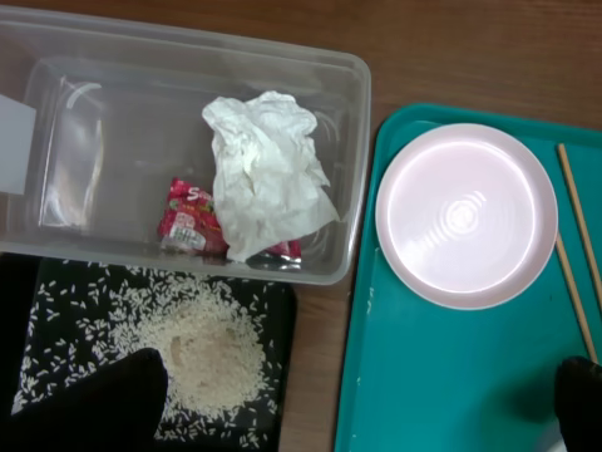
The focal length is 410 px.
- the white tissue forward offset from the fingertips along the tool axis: 27.5 cm
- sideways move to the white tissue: 8.1 cm to the left
